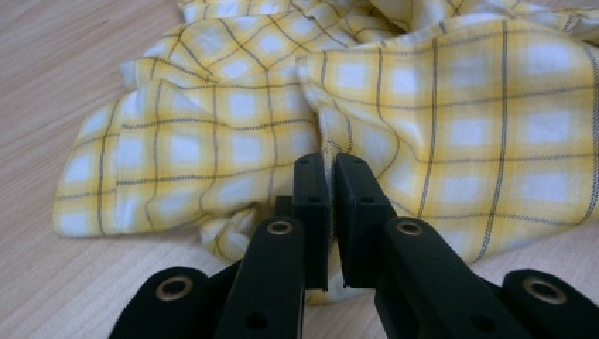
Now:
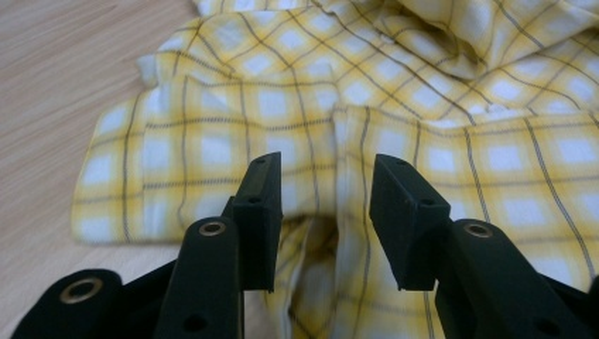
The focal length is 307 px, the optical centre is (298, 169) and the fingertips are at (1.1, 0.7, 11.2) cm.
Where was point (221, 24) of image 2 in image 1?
[202, 30]
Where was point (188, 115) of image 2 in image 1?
[161, 115]
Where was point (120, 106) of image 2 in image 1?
[102, 109]
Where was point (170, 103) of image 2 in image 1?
[145, 105]
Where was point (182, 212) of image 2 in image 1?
[149, 206]
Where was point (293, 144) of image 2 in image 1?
[259, 143]
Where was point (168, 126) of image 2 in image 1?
[143, 126]
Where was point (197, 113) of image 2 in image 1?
[168, 114]
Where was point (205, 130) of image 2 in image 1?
[176, 130]
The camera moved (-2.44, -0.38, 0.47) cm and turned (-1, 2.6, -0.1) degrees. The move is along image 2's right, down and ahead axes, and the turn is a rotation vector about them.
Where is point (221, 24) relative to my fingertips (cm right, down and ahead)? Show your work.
Same point in image 1: (202, 30)
Lens distortion: small
With the camera's turn undone = (202, 30) rotated by (1, -2.6, 0.1) degrees = (186, 21)
Parallax in x = 186 - 221 = -35 px
Pixels from centre = 186 - 298 = -112 px
Depth = (focal length × move right - pixels from centre × move ahead) / parallax = (307 × (-2.44) - (-112) × 0.47) / (-35) = (-749.08 - (-52.64)) / (-35) = -696.44 / (-35) = 19.9 cm
Right of the camera = (x - centre x) × depth / focal length = (221 - 298) × 19.9 / 307 = -5.0 cm
Down from the camera = (y - centre y) × depth / focal length = (24 - 169) × 19.9 / 307 = -9.4 cm
Offset = (right, down, depth) - fingertips = (-5.0, -9.4, 19.9) - (1.1, 0.7, 11.2) = (-6.1, -10.1, 8.7) cm
Would closing now pinch that exact spot? no
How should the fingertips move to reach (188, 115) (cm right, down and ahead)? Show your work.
Same point in image 1: (161, 115)
Lens distortion: small
With the camera's turn undone = (161, 115) rotated by (1, -2.6, 0.1) degrees = (144, 108)
Parallax in x = 144 - 188 = -44 px
Pixels from centre = 144 - 298 = -154 px
Depth = (focal length × move right - pixels from centre × move ahead) / parallax = (307 × (-2.44) - (-154) × 0.47) / (-44) = (-749.08 - (-72.38)) / (-44) = -676.7 / (-44) = 15.4 cm
Right of the camera = (x - centre x) × depth / focal length = (188 - 298) × 15.4 / 307 = -5.5 cm
Down from the camera = (y - centre y) × depth / focal length = (115 - 169) × 15.4 / 307 = -2.7 cm
Offset = (right, down, depth) - fingertips = (-5.5, -2.7, 15.4) - (1.1, 0.7, 11.2) = (-6.6, -3.4, 4.2) cm
Would closing now pinch that exact spot? no
